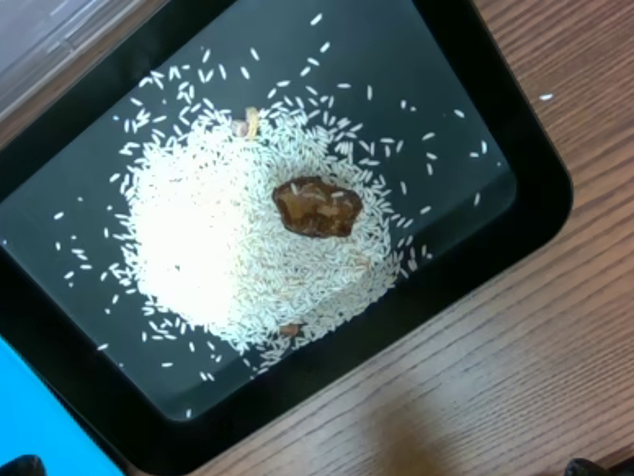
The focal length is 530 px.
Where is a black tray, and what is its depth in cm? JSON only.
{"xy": [2, 272], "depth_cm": 29.1}
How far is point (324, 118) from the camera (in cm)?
27.0
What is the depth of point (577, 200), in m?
0.290
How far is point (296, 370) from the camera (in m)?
0.312
